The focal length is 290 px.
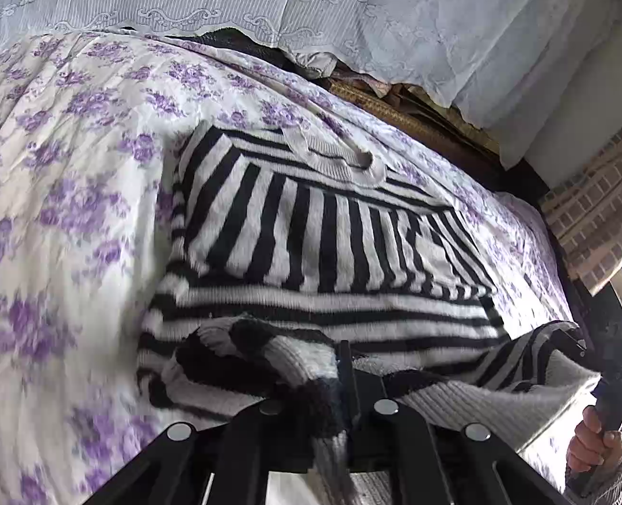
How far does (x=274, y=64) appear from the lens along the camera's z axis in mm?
560

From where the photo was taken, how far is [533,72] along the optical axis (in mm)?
561

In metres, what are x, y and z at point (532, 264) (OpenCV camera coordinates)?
(0.519, 0.017, 0.551)

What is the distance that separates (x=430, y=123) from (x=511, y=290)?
50.6 cm

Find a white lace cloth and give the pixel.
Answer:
[378, 13]

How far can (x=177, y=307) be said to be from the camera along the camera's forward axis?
165mm

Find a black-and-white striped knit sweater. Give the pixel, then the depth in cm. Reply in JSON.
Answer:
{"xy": [331, 251], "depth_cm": 25.4}

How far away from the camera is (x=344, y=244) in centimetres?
26.4

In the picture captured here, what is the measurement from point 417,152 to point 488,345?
351 mm

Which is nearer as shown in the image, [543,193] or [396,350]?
[396,350]

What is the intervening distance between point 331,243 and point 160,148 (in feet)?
0.619

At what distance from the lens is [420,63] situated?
55.6cm

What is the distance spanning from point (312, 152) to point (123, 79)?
27.8 centimetres

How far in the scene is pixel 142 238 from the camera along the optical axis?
0.186m

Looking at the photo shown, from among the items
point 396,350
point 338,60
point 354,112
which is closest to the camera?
point 396,350

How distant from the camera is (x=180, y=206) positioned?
0.217 meters

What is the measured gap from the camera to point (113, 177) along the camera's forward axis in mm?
194

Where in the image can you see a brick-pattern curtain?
[617, 194]

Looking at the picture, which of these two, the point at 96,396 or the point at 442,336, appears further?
the point at 442,336

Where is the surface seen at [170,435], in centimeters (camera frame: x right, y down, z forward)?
(-4.0, 5.0, 6.4)
